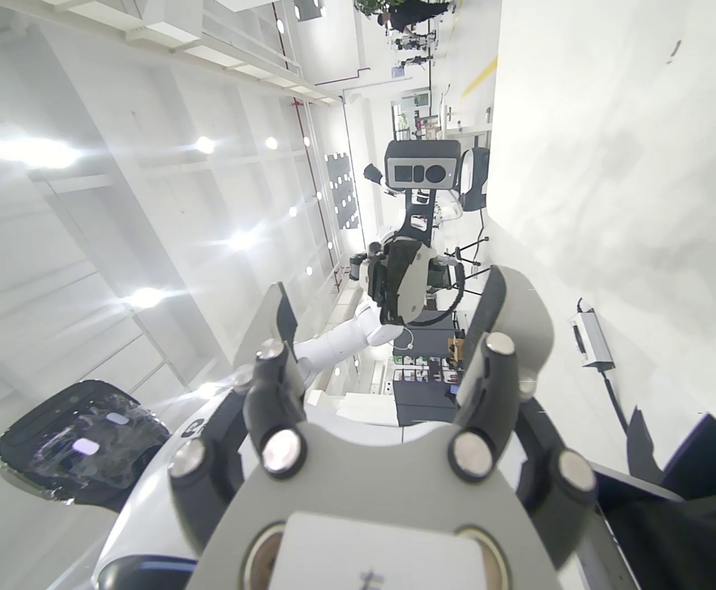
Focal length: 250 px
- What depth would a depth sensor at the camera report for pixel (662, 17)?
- About 0.20 metres from the camera.
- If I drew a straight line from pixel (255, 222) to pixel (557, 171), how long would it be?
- Approximately 5.42 metres.
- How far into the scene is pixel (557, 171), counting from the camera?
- Maybe 0.36 metres.
